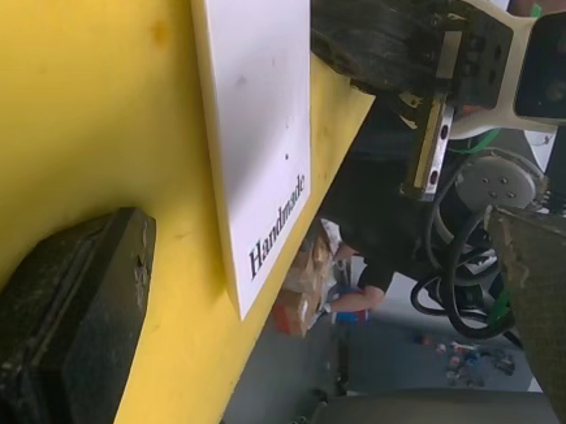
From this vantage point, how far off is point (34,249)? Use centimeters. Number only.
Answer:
6.9
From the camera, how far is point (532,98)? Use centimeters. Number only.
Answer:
18.9
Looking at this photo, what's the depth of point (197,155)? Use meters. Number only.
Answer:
0.107
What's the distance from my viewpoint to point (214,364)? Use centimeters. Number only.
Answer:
13.6
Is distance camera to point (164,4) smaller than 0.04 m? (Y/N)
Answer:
N
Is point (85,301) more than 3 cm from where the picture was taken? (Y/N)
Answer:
Y
